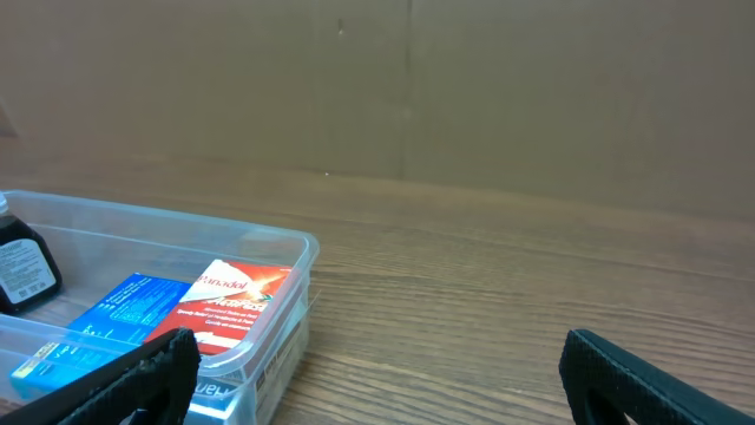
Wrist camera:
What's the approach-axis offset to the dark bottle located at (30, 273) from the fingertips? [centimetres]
21.7 centimetres

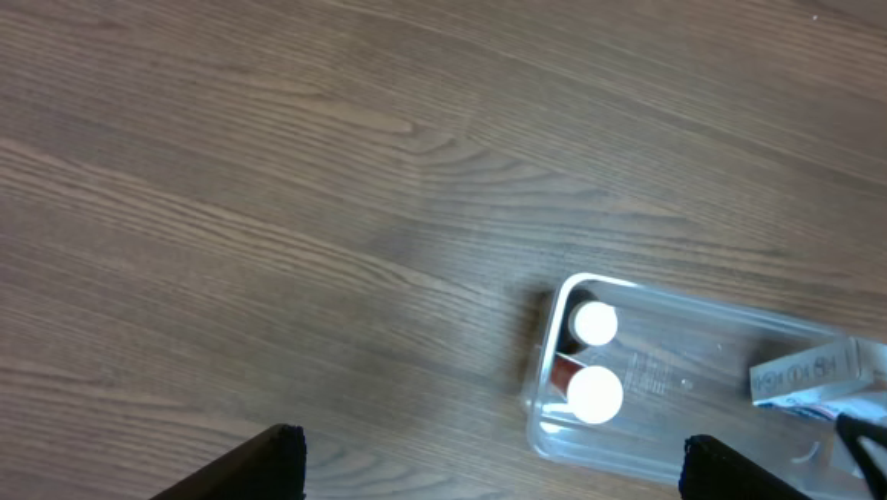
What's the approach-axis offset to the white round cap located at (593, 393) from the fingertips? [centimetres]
16.8 centimetres

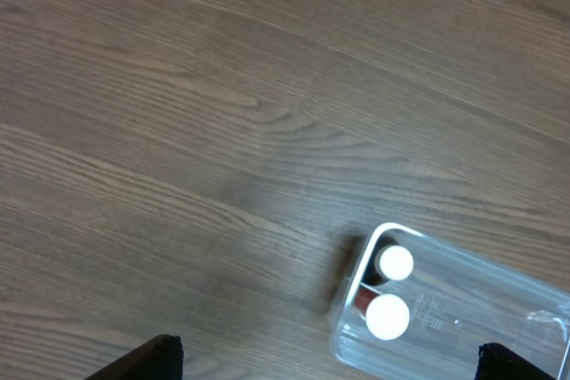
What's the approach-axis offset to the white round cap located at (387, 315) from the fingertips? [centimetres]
16.8 centimetres

